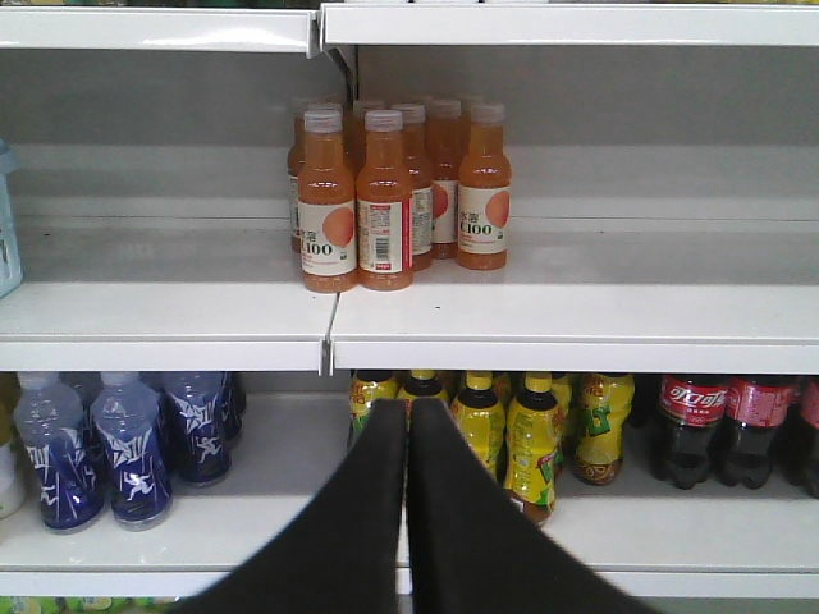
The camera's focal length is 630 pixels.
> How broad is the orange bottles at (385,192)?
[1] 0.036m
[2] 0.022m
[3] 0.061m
[3] 0.061m
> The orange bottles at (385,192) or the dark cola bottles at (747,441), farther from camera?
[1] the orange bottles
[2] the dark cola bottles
[2] the dark cola bottles
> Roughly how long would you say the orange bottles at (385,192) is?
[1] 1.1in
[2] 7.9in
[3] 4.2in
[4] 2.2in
[2] 7.9in
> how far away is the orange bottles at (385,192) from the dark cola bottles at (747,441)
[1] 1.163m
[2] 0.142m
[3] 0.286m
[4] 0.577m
[4] 0.577m
